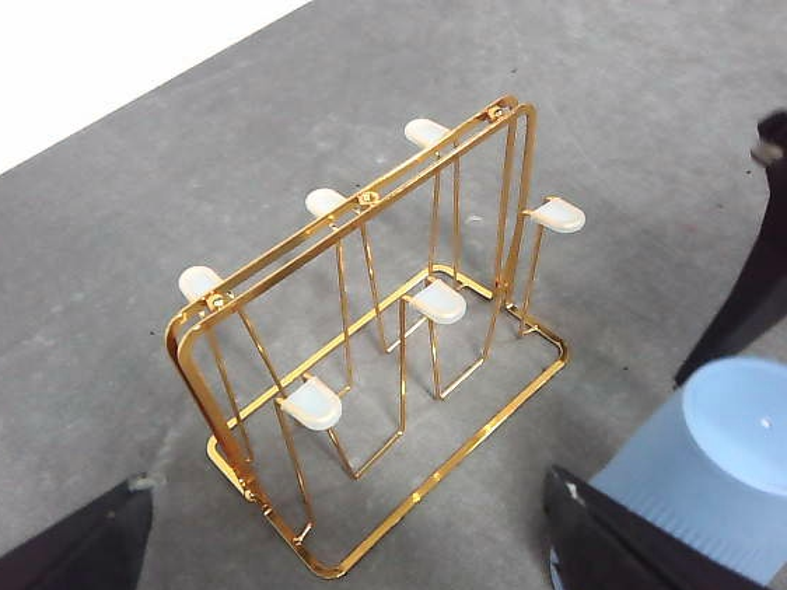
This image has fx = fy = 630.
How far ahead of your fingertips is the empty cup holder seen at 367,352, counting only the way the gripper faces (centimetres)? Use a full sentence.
In the gripper's forward direction, the gap from the tips to the empty cup holder seen at 367,352 measures 32.4 cm.

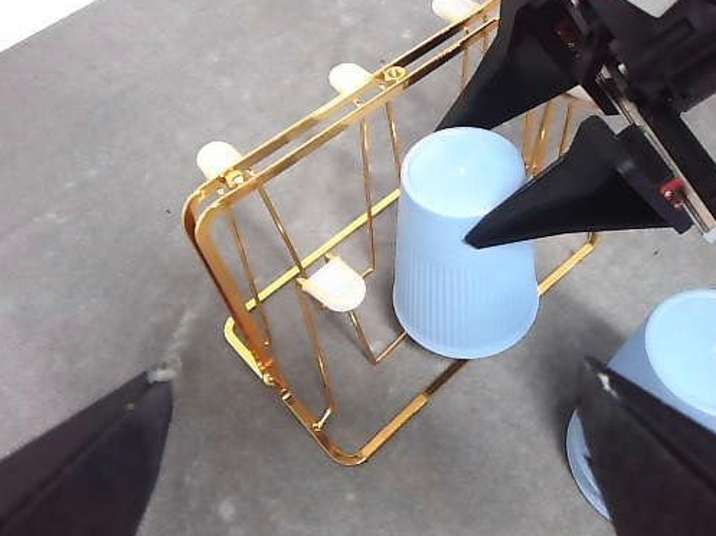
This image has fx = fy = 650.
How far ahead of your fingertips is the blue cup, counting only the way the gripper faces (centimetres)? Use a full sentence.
In the gripper's forward direction, the gap from the tips to the blue cup measures 16.8 cm.

